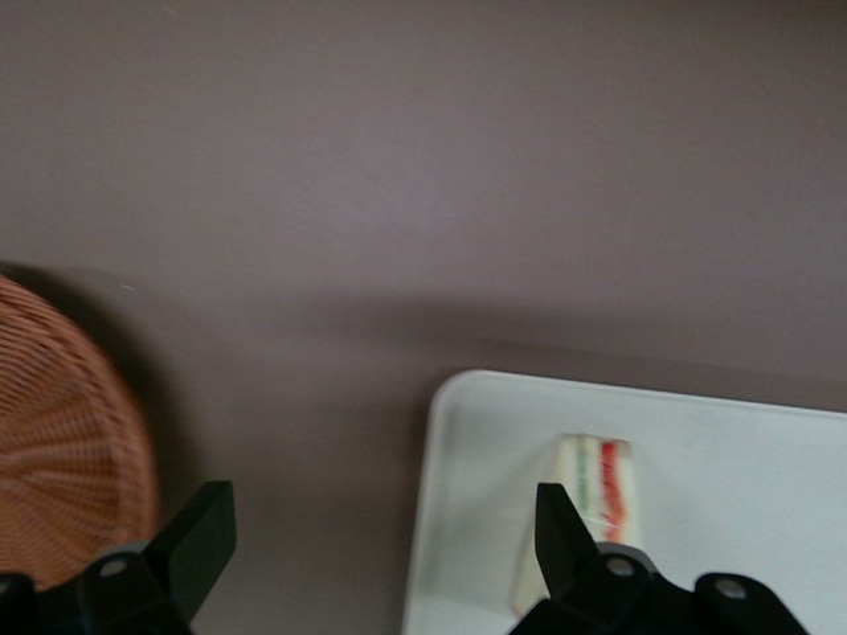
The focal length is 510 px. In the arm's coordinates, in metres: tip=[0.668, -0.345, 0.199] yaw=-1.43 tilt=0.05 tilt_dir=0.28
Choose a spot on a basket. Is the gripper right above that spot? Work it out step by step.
Basket: at (77, 470)
Where the gripper would land: (409, 365)
Error right in the picture ~ -0.234 m
Error up in the picture ~ -0.072 m
Picture right, in the arm's axes = (cos(yaw), sin(yaw)) = (cos(-1.43), sin(-1.43)) = (0.140, -0.990)
Picture up, in the arm's axes = (-sin(yaw), cos(yaw)) = (0.990, 0.140)
Move = error right * picture right + error up * picture up = -0.234 * (0.140, -0.990) + (-0.072) * (0.990, 0.140) = (-0.104, 0.222) m
New position = tip + move = (0.668, -0.345) + (-0.104, 0.222) = (0.564, -0.123) m
Distance to move = sqrt((-0.104)**2 + 0.222**2) = 0.245 m
Lined up (within 0.02 m)? 0.245 >= 0.02, so no
